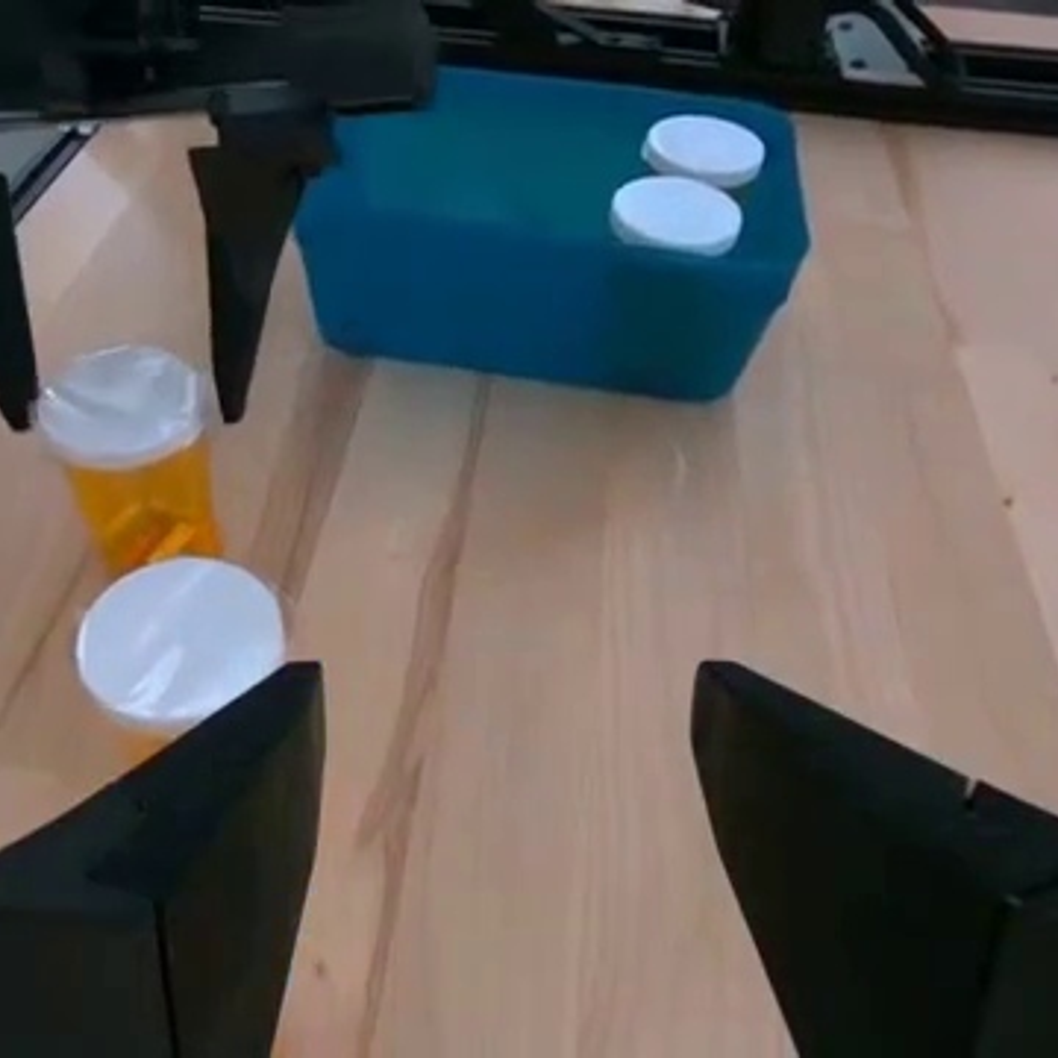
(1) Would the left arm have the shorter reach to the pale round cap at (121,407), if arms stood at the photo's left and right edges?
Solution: Yes
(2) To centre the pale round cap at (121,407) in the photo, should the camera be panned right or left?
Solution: Left
